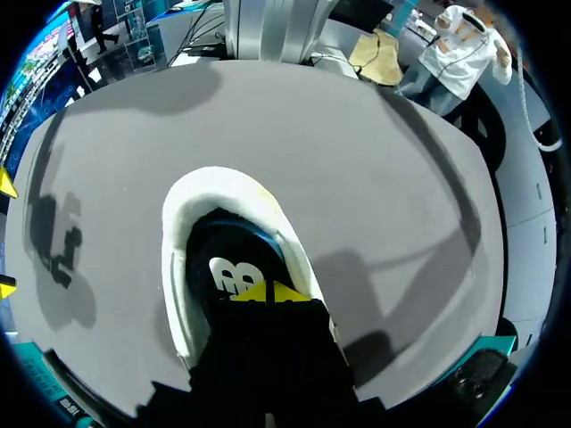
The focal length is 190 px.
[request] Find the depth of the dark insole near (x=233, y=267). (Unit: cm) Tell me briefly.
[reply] About 9.4 centimeters from the camera.
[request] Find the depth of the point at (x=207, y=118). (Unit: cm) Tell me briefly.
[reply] About 20.2 centimeters from the camera.
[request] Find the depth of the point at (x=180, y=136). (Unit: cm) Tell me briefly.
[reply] About 19.0 centimeters from the camera.
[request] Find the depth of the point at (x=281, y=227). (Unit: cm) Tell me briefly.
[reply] About 8.5 centimeters from the camera.
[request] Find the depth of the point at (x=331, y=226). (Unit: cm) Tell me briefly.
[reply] About 18.9 centimeters from the camera.
